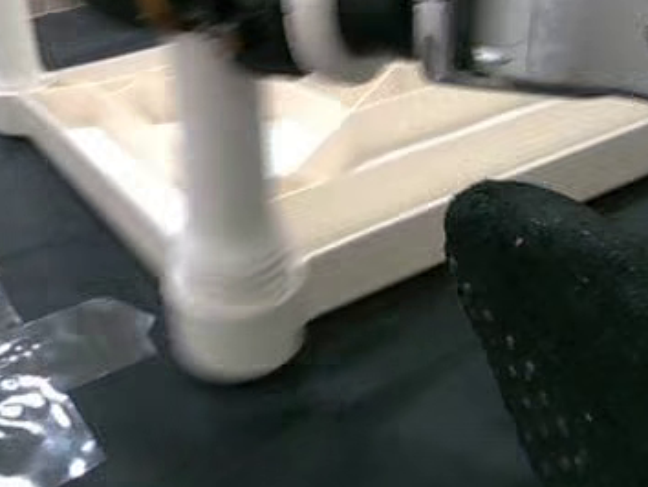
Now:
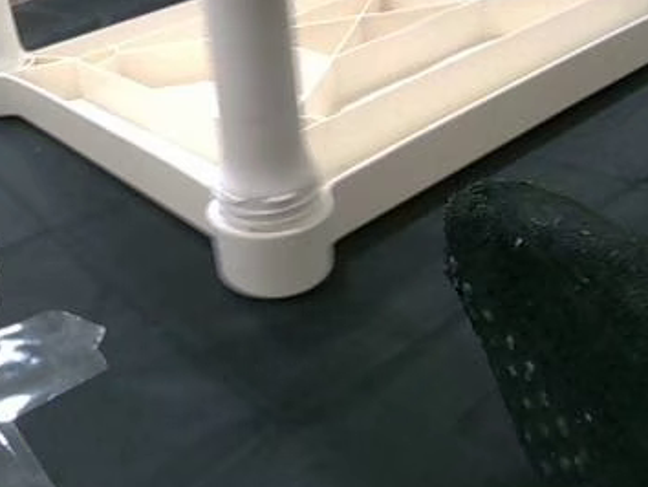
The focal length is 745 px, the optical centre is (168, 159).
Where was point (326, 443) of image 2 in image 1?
[362, 437]
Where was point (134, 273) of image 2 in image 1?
hidden
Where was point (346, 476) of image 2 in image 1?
[380, 468]
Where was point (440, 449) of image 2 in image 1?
[470, 450]
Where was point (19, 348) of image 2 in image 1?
[72, 328]
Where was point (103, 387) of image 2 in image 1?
[151, 369]
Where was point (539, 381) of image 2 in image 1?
on the gripper
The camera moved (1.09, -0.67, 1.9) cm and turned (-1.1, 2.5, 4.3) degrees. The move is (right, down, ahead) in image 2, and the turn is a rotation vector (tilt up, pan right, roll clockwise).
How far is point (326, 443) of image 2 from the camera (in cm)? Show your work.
Same point in image 1: (362, 437)
Lens distortion: small
With the camera's turn undone = (362, 437) rotated by (1.1, -2.5, -4.3) degrees = (346, 404)
Parallax in y = 404 − 443 = -39 px
Pixels from centre = 404 − 159 = 245 px
Depth = (focal length × move down − pixels from centre × move ahead) ÷ parallax = (745 × (-0.67) − 245 × 1.9) ÷ (-39) = (-499.15 − 465.5) ÷ (-39) = -964.65 ÷ (-39) = 24.7 cm
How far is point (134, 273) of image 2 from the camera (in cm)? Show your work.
Same point in image 1: hidden, so can't triangulate
Depth ≈ 35.2 cm
